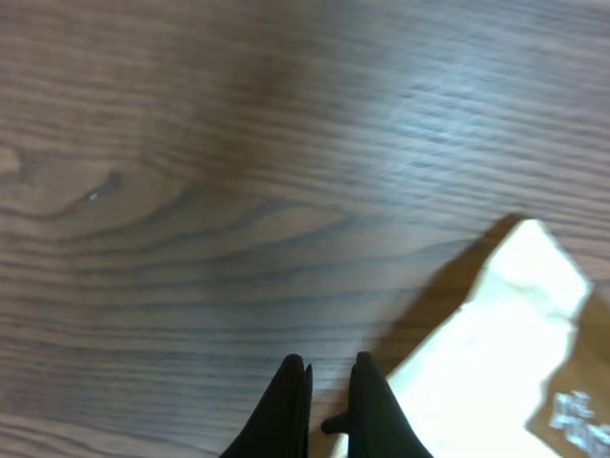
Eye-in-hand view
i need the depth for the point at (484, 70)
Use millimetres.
roughly 149 mm

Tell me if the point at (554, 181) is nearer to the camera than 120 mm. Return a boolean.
false

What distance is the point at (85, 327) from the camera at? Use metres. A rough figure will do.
roughly 0.18 m

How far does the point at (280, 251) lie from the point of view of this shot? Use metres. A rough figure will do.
roughly 0.17 m

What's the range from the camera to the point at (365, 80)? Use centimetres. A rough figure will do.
roughly 15 cm

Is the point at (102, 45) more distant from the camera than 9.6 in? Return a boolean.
false

